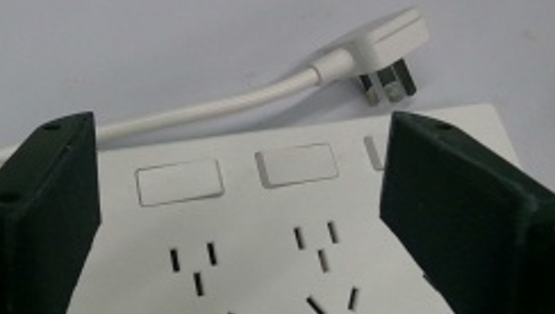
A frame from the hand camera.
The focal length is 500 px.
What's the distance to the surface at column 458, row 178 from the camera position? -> About 8.9 cm
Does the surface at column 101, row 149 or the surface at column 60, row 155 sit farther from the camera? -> The surface at column 101, row 149
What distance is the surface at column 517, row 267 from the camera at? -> About 7.9 cm
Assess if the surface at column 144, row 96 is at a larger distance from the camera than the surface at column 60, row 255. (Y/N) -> Y
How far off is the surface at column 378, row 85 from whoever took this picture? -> About 23.4 cm
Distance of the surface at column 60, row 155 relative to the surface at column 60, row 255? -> About 1.7 cm
